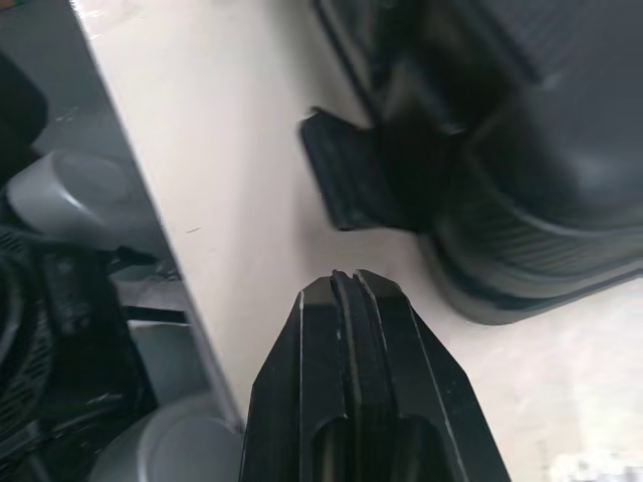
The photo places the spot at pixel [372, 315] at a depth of 69 mm.
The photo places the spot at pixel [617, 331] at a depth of 98 mm.
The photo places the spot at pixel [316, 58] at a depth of 153 mm.
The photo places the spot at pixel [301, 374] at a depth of 61 mm.
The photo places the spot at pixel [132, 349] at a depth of 252 mm.
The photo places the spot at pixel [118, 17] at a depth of 186 mm.
